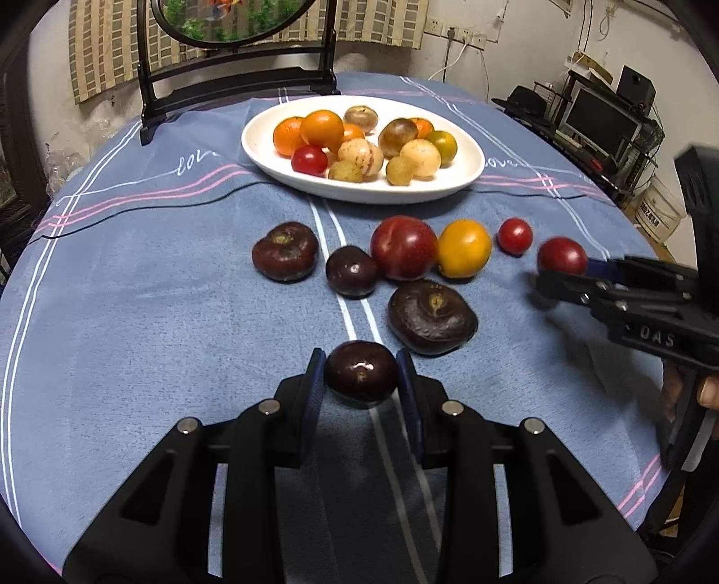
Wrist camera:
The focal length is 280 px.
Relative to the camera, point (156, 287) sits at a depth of 150 millimetres.
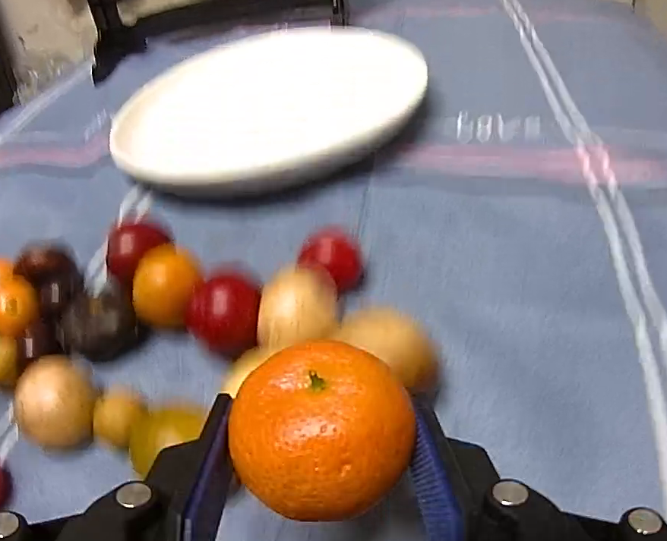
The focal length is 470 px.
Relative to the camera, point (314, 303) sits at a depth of 182 millimetres.
